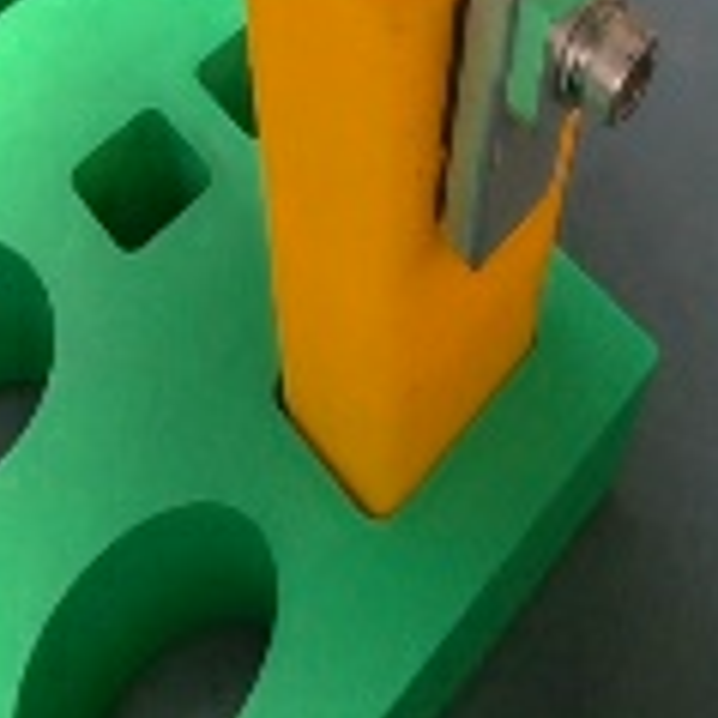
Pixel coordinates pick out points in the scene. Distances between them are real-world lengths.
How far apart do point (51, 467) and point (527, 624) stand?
0.390 ft

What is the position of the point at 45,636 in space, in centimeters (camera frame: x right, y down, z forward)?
(-6.2, 4.1, 18.6)

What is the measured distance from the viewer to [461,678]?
222mm

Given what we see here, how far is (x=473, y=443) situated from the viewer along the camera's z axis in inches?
8.05

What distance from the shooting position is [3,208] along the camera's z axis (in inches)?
8.98

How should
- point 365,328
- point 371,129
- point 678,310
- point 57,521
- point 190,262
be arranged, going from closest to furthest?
point 371,129
point 365,328
point 57,521
point 190,262
point 678,310

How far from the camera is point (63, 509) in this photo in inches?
7.73

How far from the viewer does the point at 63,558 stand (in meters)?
0.19

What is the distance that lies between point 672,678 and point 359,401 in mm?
111

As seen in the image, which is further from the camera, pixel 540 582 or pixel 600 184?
pixel 600 184

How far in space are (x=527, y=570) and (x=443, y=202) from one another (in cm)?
9.5

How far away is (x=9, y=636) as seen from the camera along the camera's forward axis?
0.605ft

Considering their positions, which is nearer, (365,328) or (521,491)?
(365,328)

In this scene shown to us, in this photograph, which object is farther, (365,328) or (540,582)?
(540,582)

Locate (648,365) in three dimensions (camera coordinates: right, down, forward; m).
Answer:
(0.065, 0.001, 0.214)

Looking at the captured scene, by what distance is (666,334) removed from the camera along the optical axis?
274 mm

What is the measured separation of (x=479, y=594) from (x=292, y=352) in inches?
2.08

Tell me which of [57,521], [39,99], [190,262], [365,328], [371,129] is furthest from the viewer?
[39,99]

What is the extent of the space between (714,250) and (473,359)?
134 millimetres

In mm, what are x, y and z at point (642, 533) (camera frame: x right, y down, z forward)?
(74, 34, 249)

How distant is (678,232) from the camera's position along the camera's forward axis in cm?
28.9

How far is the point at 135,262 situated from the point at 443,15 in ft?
0.41

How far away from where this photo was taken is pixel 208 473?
0.656 feet
